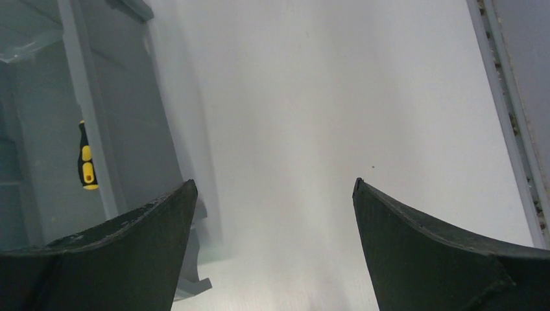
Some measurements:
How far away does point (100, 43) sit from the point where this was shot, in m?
That's 0.29 metres.
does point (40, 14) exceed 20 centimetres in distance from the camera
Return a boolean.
true
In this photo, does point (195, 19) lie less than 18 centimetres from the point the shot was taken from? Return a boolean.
false
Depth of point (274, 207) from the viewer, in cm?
About 38 centimetres from the camera.
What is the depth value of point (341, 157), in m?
Roughly 0.37 metres from the viewpoint.
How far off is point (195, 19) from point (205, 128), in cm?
I'd say 17 centimetres.
